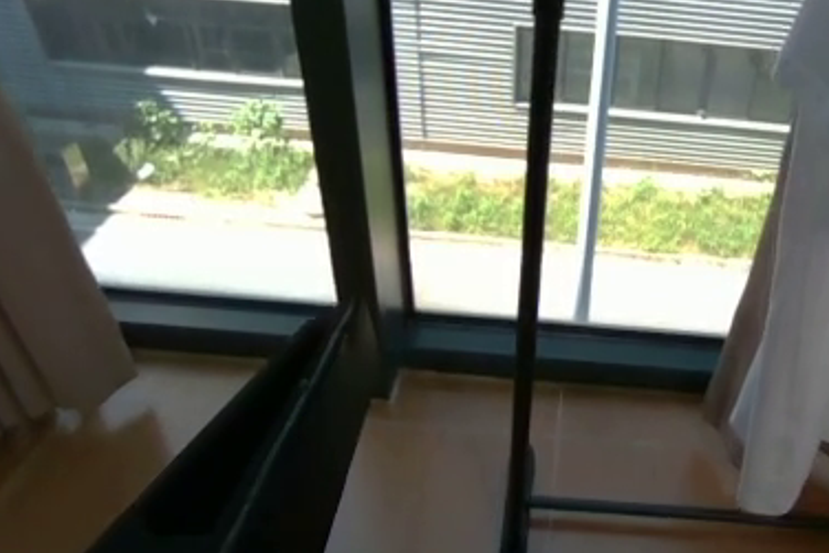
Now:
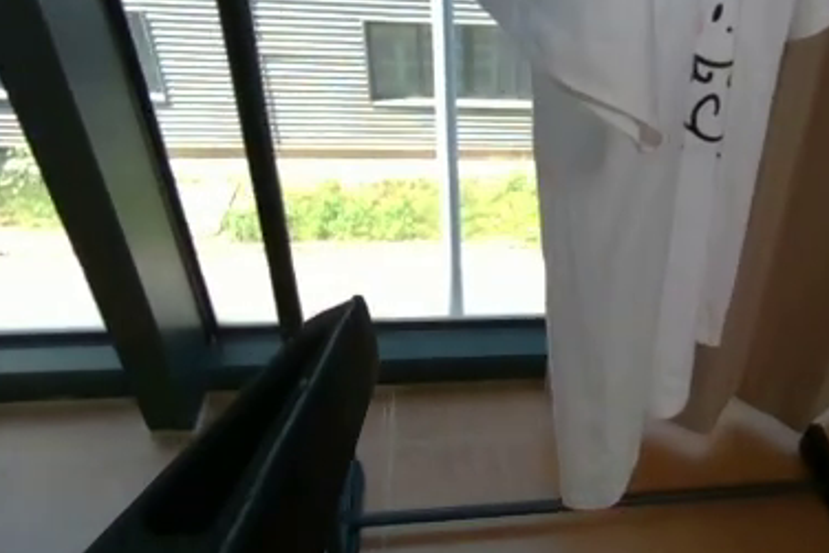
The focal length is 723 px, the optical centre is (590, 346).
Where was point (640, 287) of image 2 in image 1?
[828, 324]
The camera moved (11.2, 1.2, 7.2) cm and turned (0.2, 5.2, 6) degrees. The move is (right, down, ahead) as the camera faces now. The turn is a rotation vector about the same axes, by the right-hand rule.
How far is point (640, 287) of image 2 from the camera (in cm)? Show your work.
In image 1: (828, 324)
Lens distortion: small
Corrected for the turn = (828, 324) rotated by (-0.2, -5.2, -6) degrees = (754, 306)
Parallax in x = 754 - 640 = 114 px
Pixels from centre = 754 - 590 = 164 px
Depth = (focal length * move right - pixels from centre * move ahead) / parallax = (723 * 11.2 - 164 * 7.2) / 114 = (8097.6 - 1180.8) / 114 = 6916.8 / 114 = 60.7 cm
